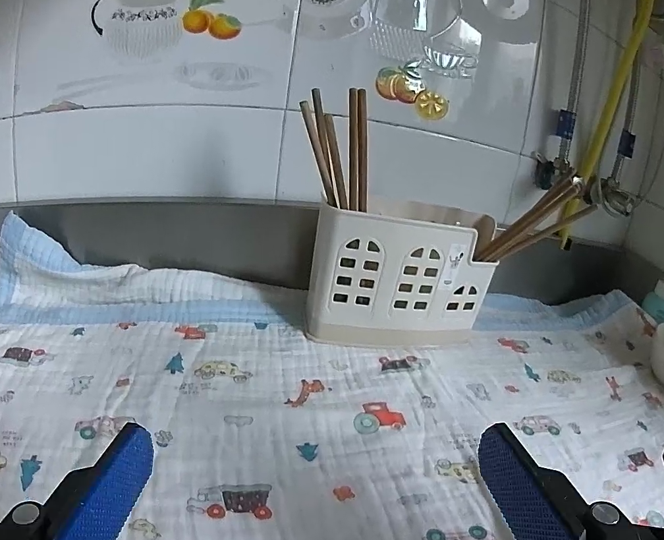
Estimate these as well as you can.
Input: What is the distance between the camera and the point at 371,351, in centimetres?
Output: Around 41.6 centimetres.
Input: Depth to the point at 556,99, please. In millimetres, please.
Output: Depth: 501 millimetres.
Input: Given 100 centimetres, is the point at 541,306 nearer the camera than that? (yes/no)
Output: Yes
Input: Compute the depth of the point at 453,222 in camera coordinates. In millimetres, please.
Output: About 443 millimetres from the camera.
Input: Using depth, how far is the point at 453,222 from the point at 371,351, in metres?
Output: Somewhere around 0.171 metres.
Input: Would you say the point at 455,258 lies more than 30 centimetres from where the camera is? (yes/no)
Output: Yes
